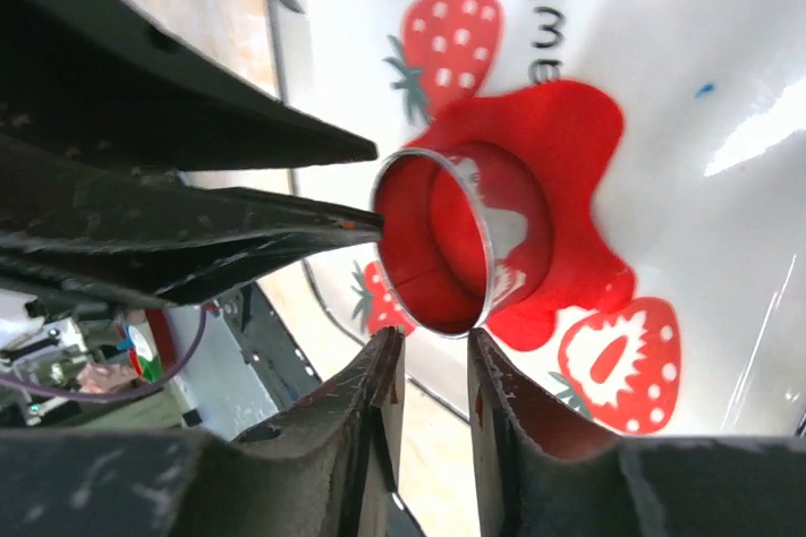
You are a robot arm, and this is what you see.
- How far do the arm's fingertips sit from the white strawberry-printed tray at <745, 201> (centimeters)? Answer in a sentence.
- The fingertips are 9.4 cm from the white strawberry-printed tray.
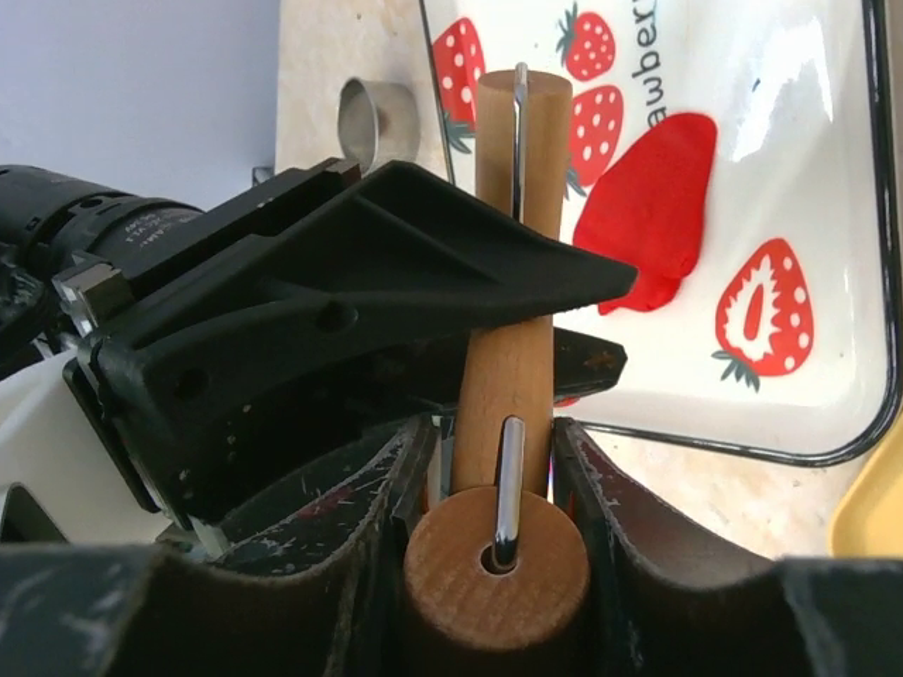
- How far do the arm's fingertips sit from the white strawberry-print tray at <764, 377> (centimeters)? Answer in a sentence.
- The fingertips are 17.0 cm from the white strawberry-print tray.
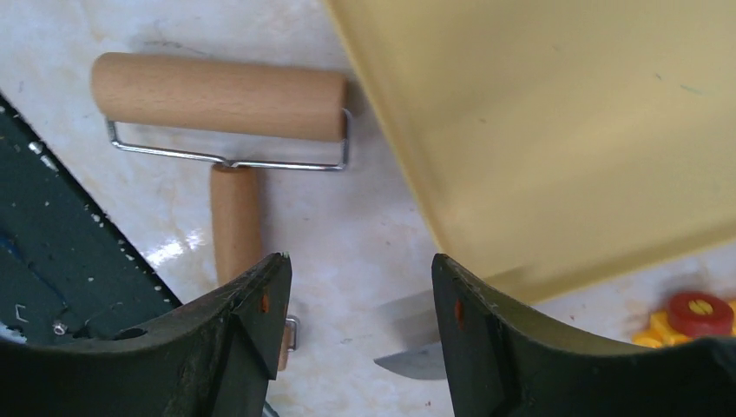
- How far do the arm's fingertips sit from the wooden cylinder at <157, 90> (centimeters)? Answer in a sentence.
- The fingertips are 11.2 cm from the wooden cylinder at <157, 90>.
